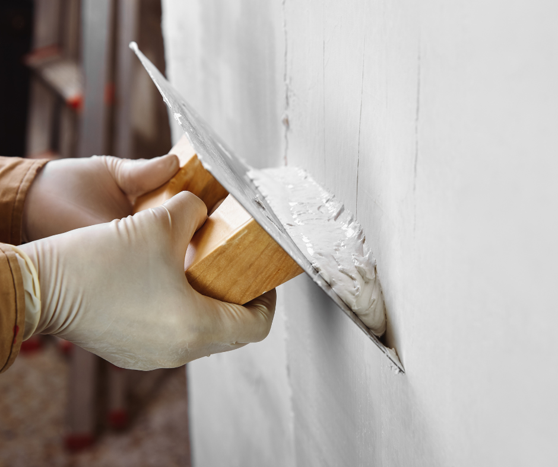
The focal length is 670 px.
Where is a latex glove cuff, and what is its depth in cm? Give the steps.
Location: (29, 292)
Edge pixels: (20, 249), (32, 335)
Size in pixels = √((32 − 20)² + (335 − 249)²) = 87 px
Real size ≈ 5.8 cm
Depth = focal length × real size / size in pixels = 670 × 5.8 / 87 = 44.7 cm
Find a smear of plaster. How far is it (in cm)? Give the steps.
Location: (326, 239)
Edge pixels: (275, 168), (384, 330)
Size in pixels = √((384 − 275)² + (330 − 168)²) = 195 px
Real size ≈ 13.4 cm
Depth = focal length × real size / size in pixels = 670 × 13.4 / 195 = 46.0 cm
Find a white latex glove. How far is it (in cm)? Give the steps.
Location: (139, 291)
Edge pixels: (21, 248), (269, 326)
Size in pixels = √((269 − 21)² + (326 − 248)²) = 260 px
Real size ≈ 17.9 cm
Depth = focal length × real size / size in pixels = 670 × 17.9 / 260 = 46.1 cm
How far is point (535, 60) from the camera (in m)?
0.281
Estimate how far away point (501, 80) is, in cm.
29.5
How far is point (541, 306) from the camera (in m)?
0.287
